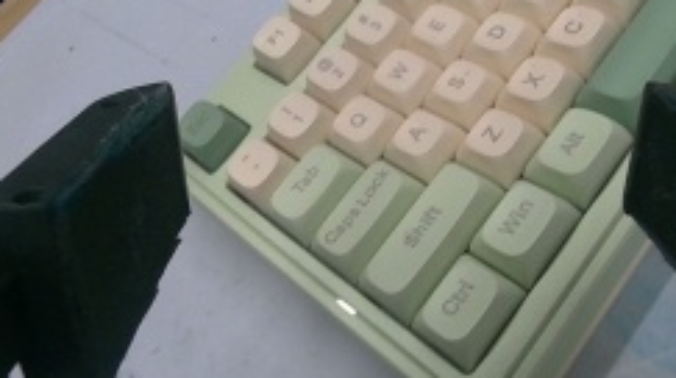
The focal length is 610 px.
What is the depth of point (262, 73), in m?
0.206
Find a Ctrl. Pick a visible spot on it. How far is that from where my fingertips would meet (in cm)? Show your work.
Where the fingertips would meet: at (402, 132), depth: about 10.8 cm
Ctrl: at (465, 312), depth: about 13.6 cm
Ahead = object depth - fingertip depth = 13.6 - 10.8 = 2.8 cm
Right of the fingertips: about 1.5 cm
Down from the fingertips: about 3.9 cm
Total distance = sqrt(ahead^2 + right^2 + down^2) = sqrt(2.8^2 + 1.5^2 + 3.9^2) = 5.0 cm
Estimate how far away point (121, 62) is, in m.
0.302
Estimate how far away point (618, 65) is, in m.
0.153
